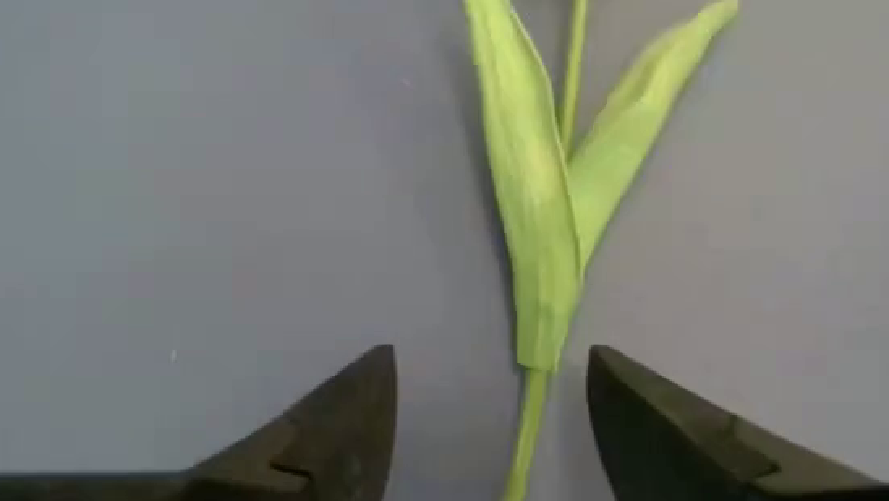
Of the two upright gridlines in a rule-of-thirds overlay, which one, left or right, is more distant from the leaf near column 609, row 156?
left
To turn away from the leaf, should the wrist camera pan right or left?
left
